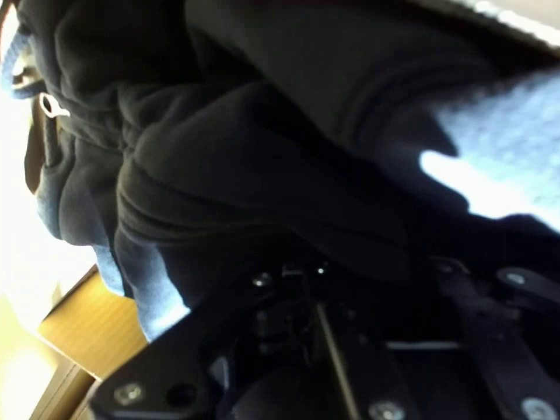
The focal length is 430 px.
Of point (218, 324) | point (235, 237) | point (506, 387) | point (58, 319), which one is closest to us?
point (506, 387)

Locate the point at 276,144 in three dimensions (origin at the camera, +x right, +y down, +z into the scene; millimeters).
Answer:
(-1, -18, 116)

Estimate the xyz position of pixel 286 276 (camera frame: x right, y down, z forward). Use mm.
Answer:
(2, 20, 126)

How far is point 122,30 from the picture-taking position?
14.5 cm

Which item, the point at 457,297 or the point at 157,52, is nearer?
the point at 457,297

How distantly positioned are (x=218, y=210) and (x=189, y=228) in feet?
0.039

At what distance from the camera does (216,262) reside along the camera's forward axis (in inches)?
5.37

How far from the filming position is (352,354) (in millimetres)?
84

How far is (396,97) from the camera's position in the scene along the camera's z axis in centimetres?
9.1

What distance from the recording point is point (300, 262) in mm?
130

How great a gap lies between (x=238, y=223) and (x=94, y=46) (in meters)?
0.082

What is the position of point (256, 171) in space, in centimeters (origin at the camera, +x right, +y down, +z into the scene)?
(-0.6, -1.0, 11.6)

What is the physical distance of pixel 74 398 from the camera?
1.230 feet

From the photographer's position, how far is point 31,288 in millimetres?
314

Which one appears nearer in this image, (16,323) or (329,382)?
(329,382)

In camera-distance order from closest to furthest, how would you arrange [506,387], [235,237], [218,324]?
[506,387]
[218,324]
[235,237]

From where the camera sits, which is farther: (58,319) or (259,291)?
(58,319)

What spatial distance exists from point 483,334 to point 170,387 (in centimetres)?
6.6

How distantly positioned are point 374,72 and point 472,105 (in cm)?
2.1

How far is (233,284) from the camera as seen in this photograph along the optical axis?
0.389ft

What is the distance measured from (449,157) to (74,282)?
0.332 meters

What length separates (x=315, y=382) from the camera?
0.283 feet

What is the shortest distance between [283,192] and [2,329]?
37.6 cm
